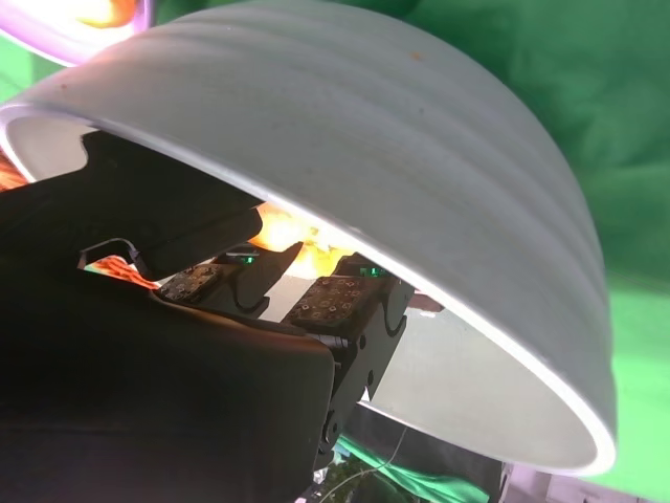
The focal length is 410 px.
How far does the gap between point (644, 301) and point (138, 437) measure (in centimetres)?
19.2

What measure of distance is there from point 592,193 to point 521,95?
4.5 cm

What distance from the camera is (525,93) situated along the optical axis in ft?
0.40

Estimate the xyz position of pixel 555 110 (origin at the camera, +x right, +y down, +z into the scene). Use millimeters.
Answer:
(65, -42, 121)

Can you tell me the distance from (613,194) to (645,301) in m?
0.06

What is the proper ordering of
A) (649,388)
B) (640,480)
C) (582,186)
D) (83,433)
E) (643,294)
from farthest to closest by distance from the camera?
(640,480)
(649,388)
(643,294)
(582,186)
(83,433)

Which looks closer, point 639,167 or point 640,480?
point 639,167

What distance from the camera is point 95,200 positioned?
0.280 feet

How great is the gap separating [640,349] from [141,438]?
0.22 meters

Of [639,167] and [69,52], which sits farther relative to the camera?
[69,52]

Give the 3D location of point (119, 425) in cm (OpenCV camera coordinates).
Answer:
(-3.5, 2.8, 6.4)

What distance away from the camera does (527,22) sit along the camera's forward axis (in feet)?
0.34

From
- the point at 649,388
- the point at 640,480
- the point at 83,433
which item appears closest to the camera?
the point at 83,433

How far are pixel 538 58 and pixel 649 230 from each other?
77mm

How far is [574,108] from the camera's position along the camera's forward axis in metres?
0.12

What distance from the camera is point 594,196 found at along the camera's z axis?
0.458 ft

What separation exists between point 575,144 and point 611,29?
0.114 ft

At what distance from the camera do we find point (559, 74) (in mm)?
112

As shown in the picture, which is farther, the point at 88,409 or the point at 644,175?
the point at 644,175

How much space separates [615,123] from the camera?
0.12 metres

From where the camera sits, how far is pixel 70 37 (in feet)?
0.59

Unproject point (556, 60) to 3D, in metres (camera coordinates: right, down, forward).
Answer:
(0.059, -0.052, 0.109)

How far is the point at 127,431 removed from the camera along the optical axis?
6.5 centimetres
